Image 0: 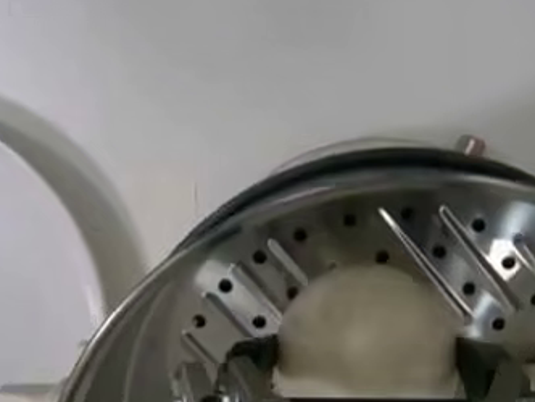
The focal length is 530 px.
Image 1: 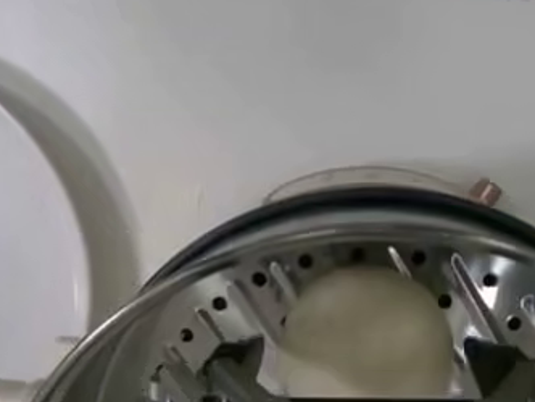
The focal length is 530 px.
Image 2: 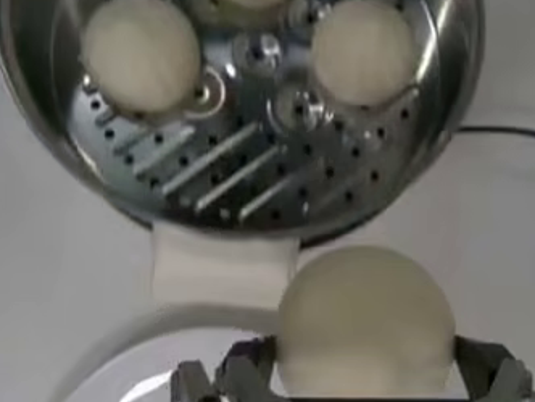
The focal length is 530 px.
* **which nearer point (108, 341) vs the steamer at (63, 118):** the steamer at (63, 118)
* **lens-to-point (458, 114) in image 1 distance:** 35.9 cm
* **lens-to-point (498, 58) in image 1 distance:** 35.0 cm
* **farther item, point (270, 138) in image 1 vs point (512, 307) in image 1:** point (270, 138) in image 1
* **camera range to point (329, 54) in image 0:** 37.8 cm
